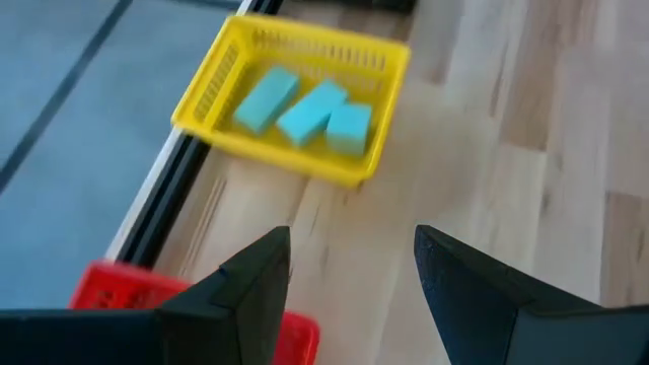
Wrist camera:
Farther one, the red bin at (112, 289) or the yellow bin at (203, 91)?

yellow bin

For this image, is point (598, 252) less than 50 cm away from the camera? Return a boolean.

true

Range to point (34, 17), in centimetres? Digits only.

132.6

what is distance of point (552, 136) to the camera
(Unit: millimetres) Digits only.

269

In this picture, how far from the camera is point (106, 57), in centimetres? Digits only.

122.6

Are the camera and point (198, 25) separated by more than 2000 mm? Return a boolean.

false

